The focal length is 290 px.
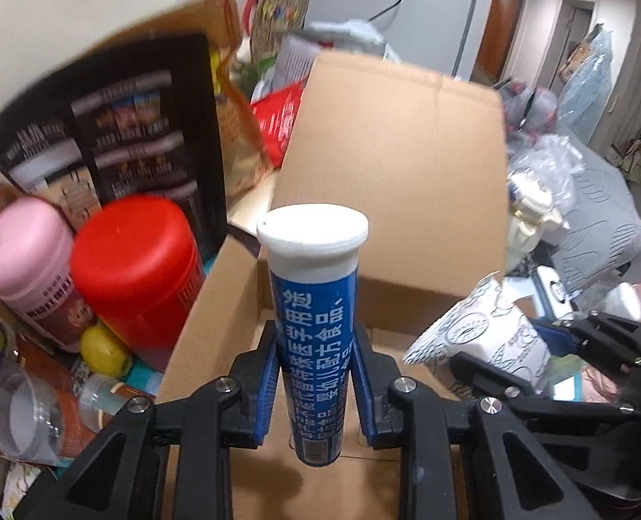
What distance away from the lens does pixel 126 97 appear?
0.149 meters

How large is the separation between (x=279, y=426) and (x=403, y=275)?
0.176 meters

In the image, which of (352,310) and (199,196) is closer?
(352,310)

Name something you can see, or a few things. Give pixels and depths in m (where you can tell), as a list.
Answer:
- pink canister (29, 261)
- lemon (105, 350): 0.209 m
- open cardboard box (393, 162): 0.252 m
- black snack bag (124, 133): 0.170 m
- white cap (313, 234): 0.079 m
- red canister (133, 275): 0.151 m

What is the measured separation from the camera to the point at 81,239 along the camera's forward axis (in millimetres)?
156

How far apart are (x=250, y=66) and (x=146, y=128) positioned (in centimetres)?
33.2

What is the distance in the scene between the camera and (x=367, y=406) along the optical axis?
2.88 inches

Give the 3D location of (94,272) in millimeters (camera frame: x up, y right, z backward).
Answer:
(-8, -144, -145)

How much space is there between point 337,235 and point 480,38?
88.0cm

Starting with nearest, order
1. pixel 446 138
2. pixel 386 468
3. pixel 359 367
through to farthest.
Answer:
pixel 359 367 < pixel 386 468 < pixel 446 138

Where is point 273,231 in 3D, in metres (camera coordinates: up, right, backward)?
(0.008, -0.013, -0.080)

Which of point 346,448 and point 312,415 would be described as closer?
point 312,415

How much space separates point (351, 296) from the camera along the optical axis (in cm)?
8.9

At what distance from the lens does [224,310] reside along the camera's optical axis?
0.198 metres

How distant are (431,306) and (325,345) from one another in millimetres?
193

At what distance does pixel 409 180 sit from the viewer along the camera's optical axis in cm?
24.9

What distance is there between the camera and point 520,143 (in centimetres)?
44.6

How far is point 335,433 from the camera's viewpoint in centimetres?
11.8
